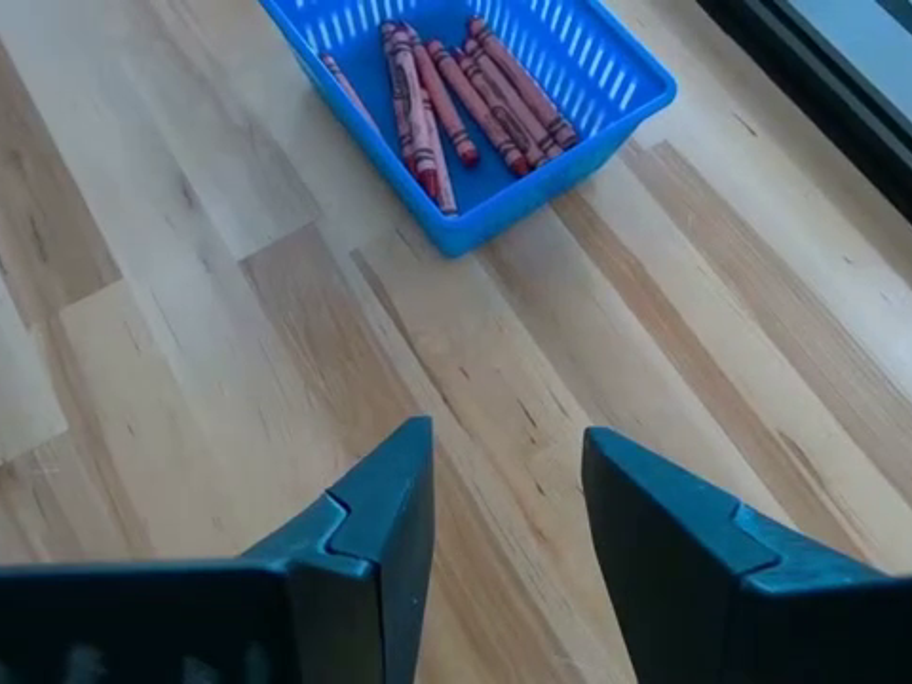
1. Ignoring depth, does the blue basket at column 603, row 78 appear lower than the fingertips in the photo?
no
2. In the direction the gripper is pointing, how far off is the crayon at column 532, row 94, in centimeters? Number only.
21.8
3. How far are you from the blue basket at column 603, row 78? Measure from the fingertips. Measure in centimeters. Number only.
21.1
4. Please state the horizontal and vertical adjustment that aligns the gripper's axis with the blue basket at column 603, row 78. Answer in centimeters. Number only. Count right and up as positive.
(4.8, 6.9)
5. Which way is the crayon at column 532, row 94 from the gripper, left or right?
right
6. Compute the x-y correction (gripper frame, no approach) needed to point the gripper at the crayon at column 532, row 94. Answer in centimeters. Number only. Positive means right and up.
(2.0, 6.3)
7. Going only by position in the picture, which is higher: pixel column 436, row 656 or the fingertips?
the fingertips
